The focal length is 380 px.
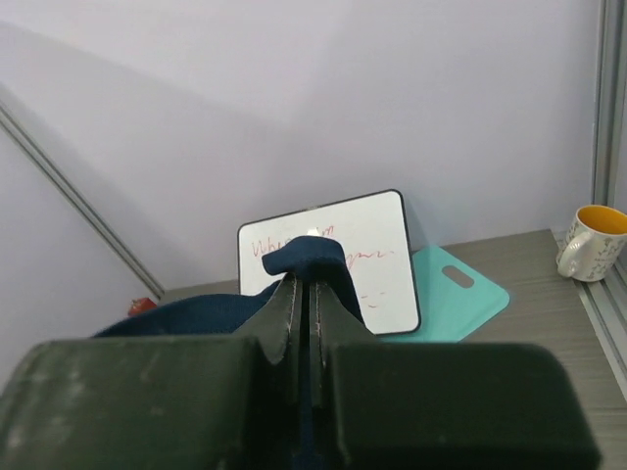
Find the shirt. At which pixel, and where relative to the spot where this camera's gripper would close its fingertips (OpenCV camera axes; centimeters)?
[309,257], offset (0.1, -1.0, -1.8)

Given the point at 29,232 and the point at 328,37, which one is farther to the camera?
the point at 29,232

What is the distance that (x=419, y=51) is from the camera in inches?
25.68

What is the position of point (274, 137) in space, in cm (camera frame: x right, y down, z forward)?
(-8.5, -20.5, 81.1)

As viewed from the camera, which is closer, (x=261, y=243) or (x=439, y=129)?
(x=439, y=129)

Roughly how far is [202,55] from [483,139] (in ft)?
1.835

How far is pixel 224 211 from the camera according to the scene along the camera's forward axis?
0.974 meters

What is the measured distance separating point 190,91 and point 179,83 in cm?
2.5

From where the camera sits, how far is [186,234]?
3.445 ft

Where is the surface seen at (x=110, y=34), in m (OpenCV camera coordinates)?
(-0.391, -0.382, 0.725)

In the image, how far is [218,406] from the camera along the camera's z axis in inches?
1.25

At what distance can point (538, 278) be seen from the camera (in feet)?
2.464

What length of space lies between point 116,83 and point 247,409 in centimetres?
91.6

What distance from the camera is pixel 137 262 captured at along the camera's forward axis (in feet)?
3.798

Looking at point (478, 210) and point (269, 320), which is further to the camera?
point (478, 210)

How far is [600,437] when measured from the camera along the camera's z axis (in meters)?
0.525

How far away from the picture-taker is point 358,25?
0.642 m

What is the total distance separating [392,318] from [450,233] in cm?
27.5
